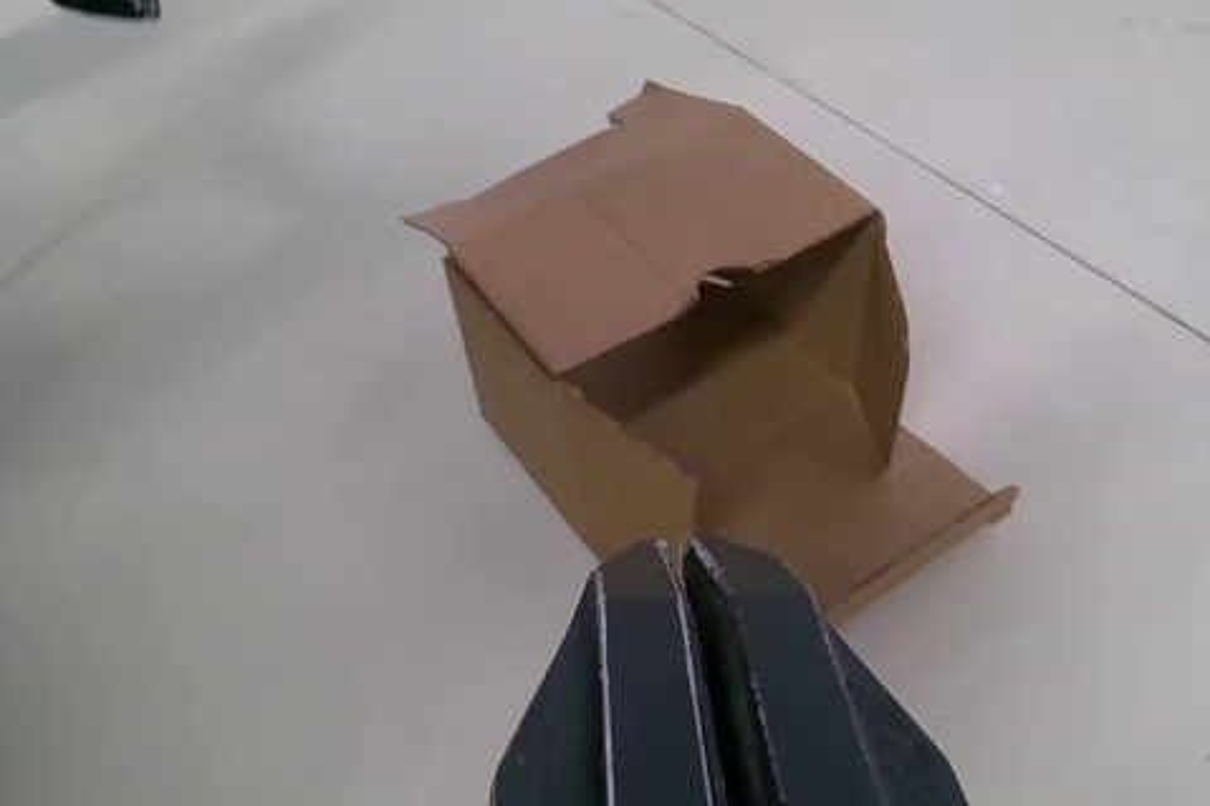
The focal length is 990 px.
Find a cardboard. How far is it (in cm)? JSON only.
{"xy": [675, 294], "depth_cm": 23.9}
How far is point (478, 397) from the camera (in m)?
0.30
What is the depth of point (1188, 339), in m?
0.30
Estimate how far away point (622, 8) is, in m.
0.46
